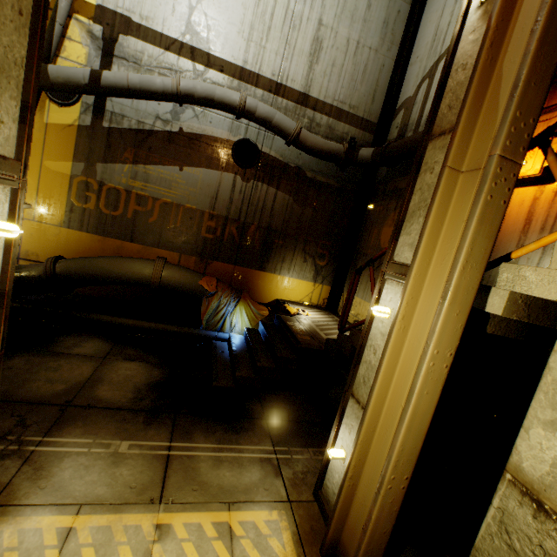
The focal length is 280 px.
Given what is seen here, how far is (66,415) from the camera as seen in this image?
385 cm

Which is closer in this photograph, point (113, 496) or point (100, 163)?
point (113, 496)

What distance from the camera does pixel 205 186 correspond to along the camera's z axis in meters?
8.08

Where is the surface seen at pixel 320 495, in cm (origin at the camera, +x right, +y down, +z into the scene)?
(52, 269, 346)

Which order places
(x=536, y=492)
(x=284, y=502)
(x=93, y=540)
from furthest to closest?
1. (x=284, y=502)
2. (x=93, y=540)
3. (x=536, y=492)

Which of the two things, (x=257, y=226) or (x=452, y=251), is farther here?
(x=257, y=226)

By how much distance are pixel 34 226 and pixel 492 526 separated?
1013cm

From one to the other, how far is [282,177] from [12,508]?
27.4ft

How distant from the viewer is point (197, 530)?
284cm

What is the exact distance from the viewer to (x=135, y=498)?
3.00 meters

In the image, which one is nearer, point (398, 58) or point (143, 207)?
point (143, 207)

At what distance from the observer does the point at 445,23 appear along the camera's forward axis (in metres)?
7.12

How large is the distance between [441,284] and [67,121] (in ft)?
29.8

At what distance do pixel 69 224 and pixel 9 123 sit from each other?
6.52m

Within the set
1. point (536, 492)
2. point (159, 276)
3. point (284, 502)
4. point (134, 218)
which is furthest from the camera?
point (134, 218)

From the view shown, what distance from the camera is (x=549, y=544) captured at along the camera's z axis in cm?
195

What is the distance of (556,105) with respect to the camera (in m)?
4.22

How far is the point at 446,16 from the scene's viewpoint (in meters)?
7.11

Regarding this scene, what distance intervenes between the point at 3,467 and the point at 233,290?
5465mm

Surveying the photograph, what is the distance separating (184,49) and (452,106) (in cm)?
754

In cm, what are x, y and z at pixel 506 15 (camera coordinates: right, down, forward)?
(182, -211, 223)

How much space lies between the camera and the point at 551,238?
2.39 m

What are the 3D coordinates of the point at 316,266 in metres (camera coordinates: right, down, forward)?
(1.27, -0.40, 9.37)
